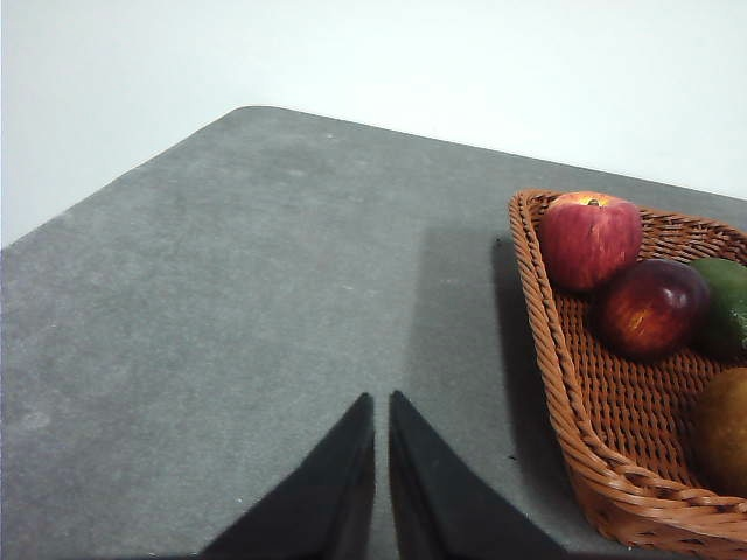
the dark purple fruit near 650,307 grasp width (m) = 0.068
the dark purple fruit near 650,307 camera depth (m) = 0.313
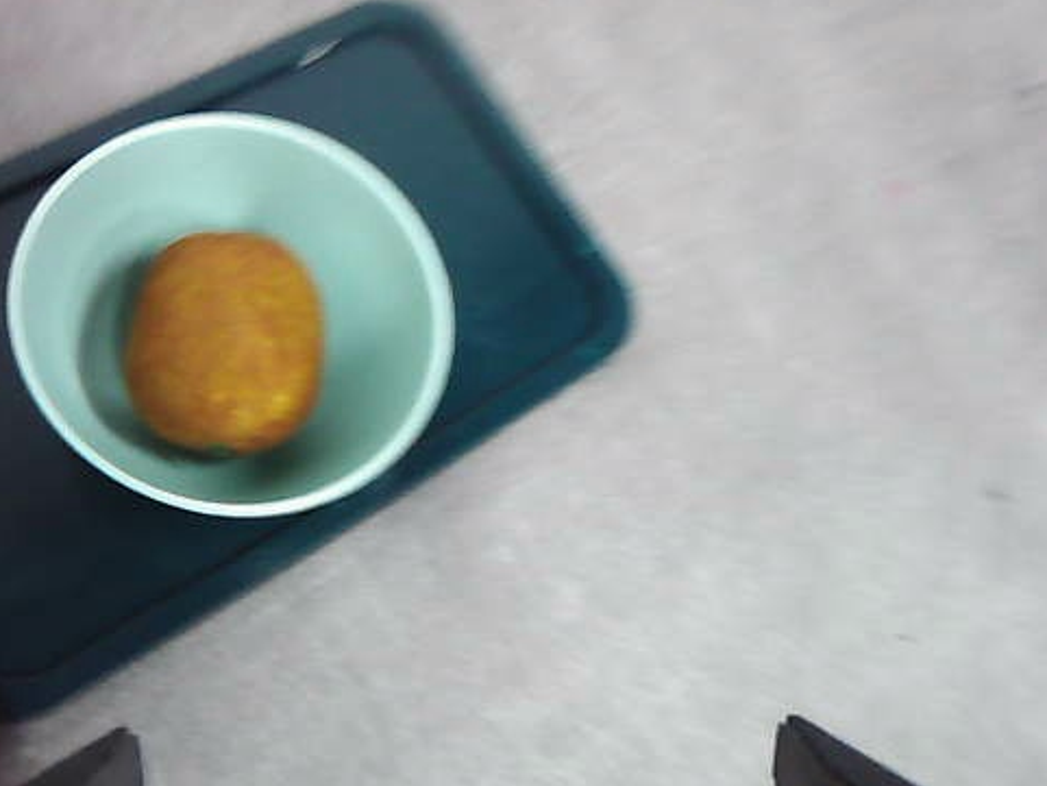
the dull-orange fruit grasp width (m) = 0.058
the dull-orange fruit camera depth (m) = 0.290
